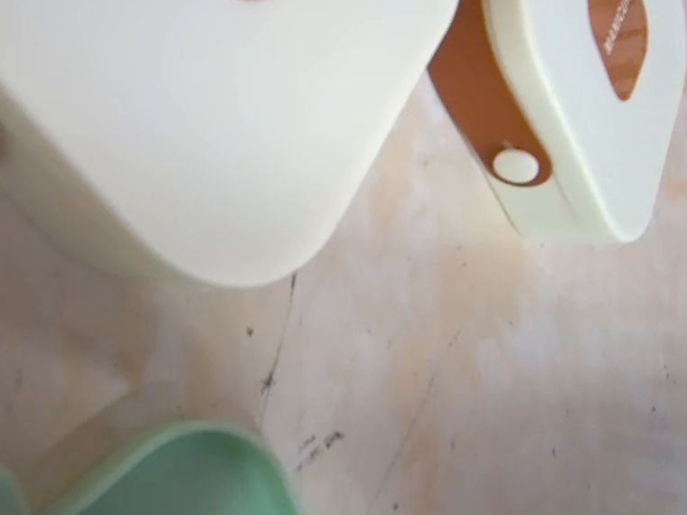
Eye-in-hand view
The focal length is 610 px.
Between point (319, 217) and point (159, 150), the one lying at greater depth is point (319, 217).
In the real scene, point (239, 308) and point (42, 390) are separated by 42mm, point to point.
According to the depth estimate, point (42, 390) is 88mm from the camera.
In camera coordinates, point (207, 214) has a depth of 80mm.
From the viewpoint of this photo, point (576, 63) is 174mm away.
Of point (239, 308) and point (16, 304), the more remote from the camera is point (239, 308).
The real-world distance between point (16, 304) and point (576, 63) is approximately 150mm.
